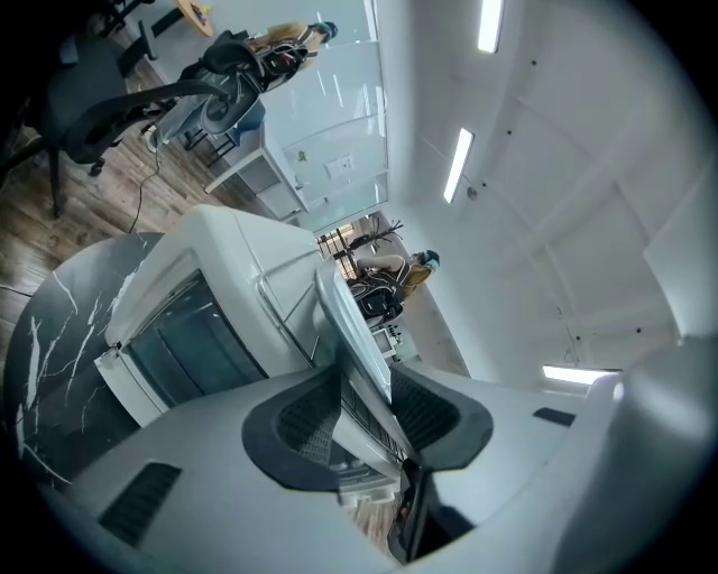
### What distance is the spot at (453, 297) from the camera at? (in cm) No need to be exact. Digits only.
313

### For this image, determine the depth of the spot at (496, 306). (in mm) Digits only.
2939

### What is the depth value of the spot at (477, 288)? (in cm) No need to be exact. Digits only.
309

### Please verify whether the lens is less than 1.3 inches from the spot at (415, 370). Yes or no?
no

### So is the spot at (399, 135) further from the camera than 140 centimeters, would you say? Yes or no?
yes

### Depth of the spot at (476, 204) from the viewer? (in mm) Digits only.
2707

